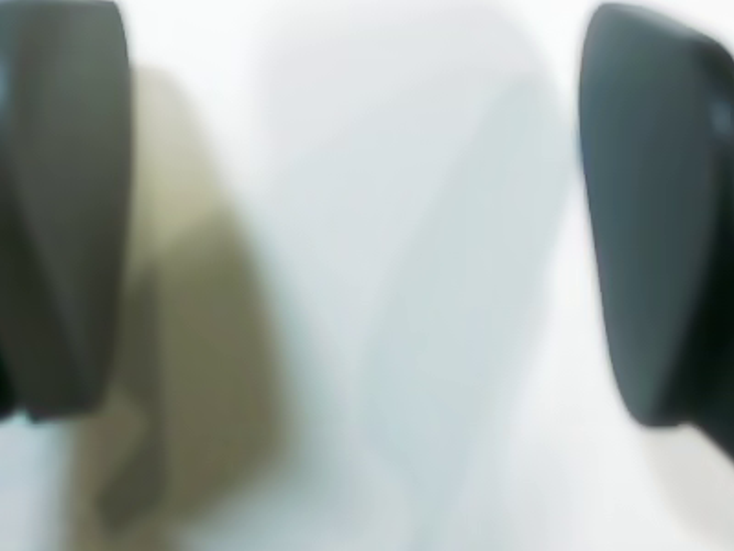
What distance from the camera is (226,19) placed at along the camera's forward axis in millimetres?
115

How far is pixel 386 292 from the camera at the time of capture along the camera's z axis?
0.120 meters

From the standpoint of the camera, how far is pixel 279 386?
0.119 metres

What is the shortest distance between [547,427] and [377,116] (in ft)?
0.138

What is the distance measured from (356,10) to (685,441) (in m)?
0.065

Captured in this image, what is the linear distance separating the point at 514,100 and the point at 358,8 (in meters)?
0.022

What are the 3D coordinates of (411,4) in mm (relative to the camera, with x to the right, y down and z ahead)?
(5, -32, 117)

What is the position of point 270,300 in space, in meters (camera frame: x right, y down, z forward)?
(-0.011, 0.003, 0.118)

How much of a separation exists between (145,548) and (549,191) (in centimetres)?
6.2

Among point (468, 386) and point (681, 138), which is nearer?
point (681, 138)

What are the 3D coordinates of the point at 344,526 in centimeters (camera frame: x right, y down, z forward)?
(-0.3, 2.8, 12.1)

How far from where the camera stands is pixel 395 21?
0.384 feet

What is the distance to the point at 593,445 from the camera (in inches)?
4.88

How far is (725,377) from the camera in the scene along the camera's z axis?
8.6 centimetres

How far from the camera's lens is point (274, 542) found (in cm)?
12.1

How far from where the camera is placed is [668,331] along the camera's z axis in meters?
0.085

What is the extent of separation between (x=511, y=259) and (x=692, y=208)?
0.041 meters

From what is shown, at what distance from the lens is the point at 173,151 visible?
0.116 meters

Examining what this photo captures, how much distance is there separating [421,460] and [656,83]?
0.181 feet
